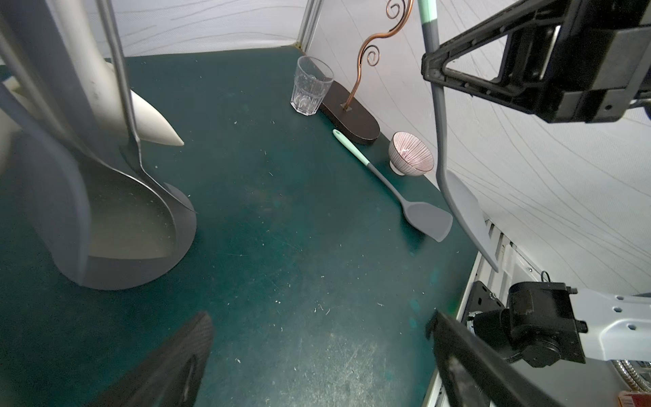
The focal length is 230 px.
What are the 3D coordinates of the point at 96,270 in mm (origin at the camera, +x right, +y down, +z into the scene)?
(-242, 75, 245)

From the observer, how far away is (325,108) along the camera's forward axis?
1.779 ft

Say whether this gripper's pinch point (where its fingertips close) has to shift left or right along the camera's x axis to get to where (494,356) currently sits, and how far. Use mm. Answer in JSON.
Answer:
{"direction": "right", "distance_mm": 53}

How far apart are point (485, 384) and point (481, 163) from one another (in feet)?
1.962

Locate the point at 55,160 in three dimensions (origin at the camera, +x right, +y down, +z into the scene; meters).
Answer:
(-0.156, -0.019, 0.133)

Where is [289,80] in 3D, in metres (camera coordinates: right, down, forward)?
(-0.081, -0.270, 0.571)

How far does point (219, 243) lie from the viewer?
0.311 metres

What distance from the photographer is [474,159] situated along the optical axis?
552mm

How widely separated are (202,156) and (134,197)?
19.0 centimetres

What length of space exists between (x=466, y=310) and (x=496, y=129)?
0.364 meters

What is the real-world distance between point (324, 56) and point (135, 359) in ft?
2.415

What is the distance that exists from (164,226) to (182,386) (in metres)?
0.165

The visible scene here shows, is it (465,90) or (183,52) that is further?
(183,52)

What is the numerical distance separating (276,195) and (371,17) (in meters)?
0.489

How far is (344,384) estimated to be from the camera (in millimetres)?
283

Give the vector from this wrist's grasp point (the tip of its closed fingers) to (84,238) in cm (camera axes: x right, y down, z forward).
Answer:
(-15.1, -2.5, 4.9)

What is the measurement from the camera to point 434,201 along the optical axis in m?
0.545

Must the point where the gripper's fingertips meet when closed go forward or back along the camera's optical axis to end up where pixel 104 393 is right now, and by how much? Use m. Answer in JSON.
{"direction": "back", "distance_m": 0.037}

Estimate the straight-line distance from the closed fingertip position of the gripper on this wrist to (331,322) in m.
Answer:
0.247

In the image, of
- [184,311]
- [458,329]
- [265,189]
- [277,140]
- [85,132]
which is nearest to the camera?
[458,329]

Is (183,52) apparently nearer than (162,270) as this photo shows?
No

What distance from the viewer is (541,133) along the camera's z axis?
1.500 feet

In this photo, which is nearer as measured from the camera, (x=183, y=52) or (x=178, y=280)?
(x=178, y=280)

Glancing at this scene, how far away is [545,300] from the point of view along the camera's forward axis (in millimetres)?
300

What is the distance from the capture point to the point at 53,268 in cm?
23.5

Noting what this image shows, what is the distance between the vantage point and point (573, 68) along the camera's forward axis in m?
0.135

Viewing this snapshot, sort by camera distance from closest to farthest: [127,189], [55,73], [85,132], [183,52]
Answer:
[55,73], [85,132], [127,189], [183,52]
